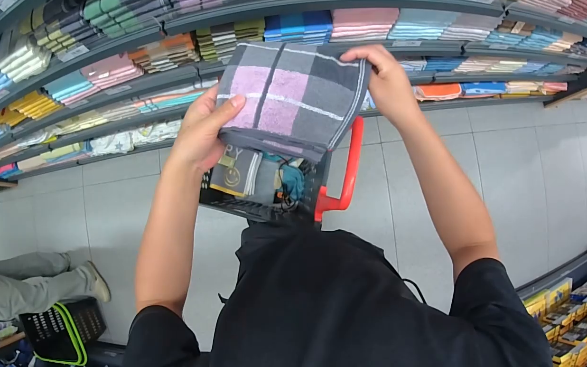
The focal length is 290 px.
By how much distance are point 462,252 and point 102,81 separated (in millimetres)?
1107

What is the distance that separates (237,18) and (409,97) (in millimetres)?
501

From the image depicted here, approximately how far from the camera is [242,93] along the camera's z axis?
13.88 inches

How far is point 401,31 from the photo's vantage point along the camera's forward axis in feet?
2.57

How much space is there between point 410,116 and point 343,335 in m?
0.28

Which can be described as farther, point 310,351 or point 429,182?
point 429,182

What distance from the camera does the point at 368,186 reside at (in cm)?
152.7

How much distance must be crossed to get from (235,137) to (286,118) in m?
0.07

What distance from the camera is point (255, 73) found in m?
0.35

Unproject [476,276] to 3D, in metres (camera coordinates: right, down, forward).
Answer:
(0.232, 0.121, 0.306)

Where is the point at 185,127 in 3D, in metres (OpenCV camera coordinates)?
(-0.138, -0.071, 0.351)

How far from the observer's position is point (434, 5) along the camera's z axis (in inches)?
25.09

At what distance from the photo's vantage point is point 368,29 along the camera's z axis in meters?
0.76

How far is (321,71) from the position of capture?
0.37 meters

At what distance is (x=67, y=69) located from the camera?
25.18 inches

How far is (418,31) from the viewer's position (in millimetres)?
788

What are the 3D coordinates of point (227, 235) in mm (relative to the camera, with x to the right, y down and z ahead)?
(-372, 292, 1600)

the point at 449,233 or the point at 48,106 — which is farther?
the point at 48,106

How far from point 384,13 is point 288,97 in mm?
569

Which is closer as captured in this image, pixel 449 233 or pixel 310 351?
pixel 310 351

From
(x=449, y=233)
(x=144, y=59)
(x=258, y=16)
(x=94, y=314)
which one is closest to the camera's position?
(x=449, y=233)

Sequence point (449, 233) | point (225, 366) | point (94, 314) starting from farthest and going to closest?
point (94, 314) → point (449, 233) → point (225, 366)

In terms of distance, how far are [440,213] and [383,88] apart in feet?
0.66
